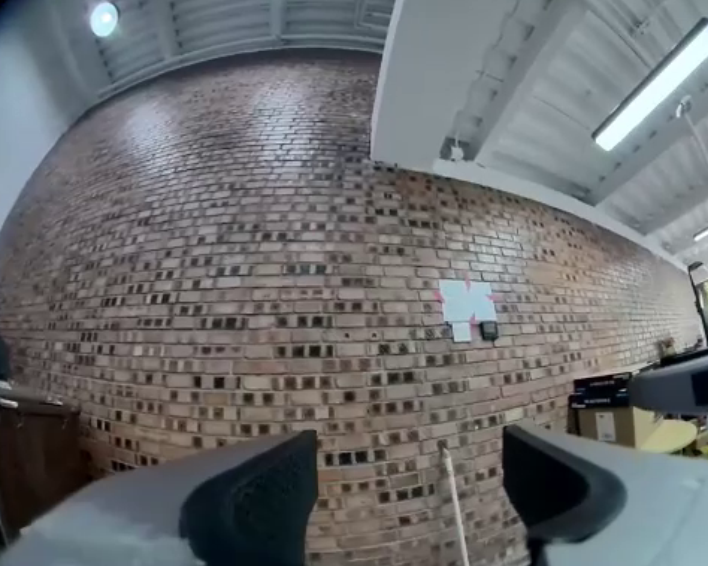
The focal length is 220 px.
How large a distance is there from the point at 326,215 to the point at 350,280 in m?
0.39

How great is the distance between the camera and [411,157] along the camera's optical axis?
1.33 metres

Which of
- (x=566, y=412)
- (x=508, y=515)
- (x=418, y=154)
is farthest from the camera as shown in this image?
(x=418, y=154)

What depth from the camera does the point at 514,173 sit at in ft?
5.03

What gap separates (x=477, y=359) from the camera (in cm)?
86.3

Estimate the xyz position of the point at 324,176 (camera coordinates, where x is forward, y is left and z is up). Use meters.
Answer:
(1.307, 0.183, 0.617)

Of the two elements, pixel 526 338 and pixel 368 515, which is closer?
pixel 368 515

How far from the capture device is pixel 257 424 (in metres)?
0.76

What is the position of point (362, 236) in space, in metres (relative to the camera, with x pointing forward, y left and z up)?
(1.125, -0.037, 0.229)

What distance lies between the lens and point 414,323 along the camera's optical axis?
0.94 m

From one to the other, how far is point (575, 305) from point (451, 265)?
0.91 metres

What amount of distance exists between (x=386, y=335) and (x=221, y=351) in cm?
68.9

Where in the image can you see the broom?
(460, 550)

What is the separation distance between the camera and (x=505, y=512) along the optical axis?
20.97 inches

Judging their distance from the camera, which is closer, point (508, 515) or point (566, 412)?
point (508, 515)

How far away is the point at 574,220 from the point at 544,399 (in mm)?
1577

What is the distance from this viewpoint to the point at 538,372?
820 mm

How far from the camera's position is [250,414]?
0.78 m
